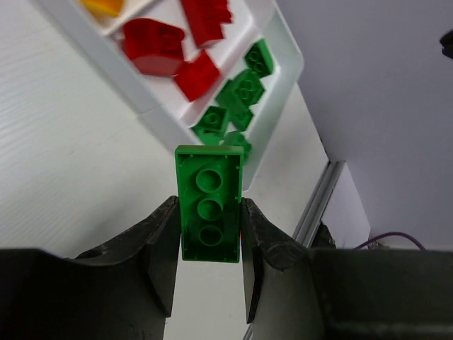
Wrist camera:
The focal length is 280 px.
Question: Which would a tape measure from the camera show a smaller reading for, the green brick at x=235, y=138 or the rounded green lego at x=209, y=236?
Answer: The rounded green lego

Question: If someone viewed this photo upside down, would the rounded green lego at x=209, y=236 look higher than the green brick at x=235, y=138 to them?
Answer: Yes

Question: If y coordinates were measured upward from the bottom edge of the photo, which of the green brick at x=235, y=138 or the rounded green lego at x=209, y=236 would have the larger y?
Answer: The green brick

